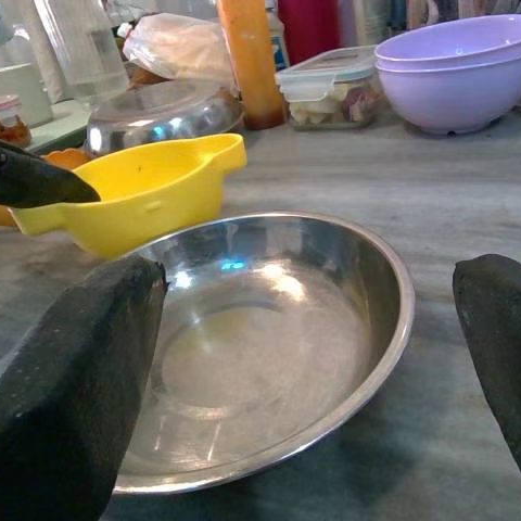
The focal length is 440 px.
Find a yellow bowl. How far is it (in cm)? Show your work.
Location: (159, 189)
Edges: (35, 235), (244, 154)
Span in the image = sqrt((244 - 35)^2 + (235 - 154)^2) = 224 px
Actual span ≈ 13.3 cm
Depth = focal length * actual span / span in the image = 440 * 13.3 / 224 = 26.1 cm
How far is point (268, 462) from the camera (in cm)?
11.3
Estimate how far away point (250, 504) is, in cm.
13.9
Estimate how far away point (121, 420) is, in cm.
7.2
